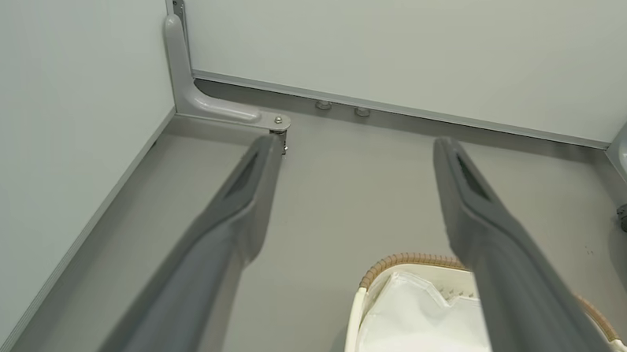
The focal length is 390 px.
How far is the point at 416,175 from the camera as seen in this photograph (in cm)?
81.3

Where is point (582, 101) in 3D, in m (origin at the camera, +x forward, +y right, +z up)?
(0.766, 0.585, 0.162)

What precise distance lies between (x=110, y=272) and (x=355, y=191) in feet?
1.437

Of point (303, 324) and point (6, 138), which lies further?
point (303, 324)

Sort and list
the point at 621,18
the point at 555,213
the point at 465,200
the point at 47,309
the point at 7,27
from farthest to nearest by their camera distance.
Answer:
the point at 555,213
the point at 621,18
the point at 47,309
the point at 7,27
the point at 465,200

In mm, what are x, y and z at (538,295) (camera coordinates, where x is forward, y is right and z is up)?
(68, 42, -22)

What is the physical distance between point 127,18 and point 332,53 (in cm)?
38.9

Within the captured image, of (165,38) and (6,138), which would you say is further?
(165,38)

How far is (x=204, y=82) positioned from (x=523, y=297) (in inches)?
36.62

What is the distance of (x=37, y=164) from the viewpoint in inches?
16.65

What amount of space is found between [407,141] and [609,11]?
47.2 centimetres

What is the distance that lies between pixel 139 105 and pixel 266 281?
0.345m

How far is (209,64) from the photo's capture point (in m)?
0.846

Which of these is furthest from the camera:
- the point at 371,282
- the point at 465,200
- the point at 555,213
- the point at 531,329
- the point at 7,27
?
the point at 555,213

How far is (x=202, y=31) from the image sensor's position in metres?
0.794

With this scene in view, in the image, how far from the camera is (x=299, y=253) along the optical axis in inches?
25.72

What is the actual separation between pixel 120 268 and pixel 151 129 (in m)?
0.234

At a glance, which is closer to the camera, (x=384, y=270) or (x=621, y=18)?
(x=384, y=270)

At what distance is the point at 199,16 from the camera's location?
0.774 meters

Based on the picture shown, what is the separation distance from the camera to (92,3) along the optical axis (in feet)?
1.489

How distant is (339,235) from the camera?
0.685 m

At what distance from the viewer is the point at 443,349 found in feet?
1.605

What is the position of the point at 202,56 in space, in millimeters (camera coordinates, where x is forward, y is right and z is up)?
(835, -240, 261)
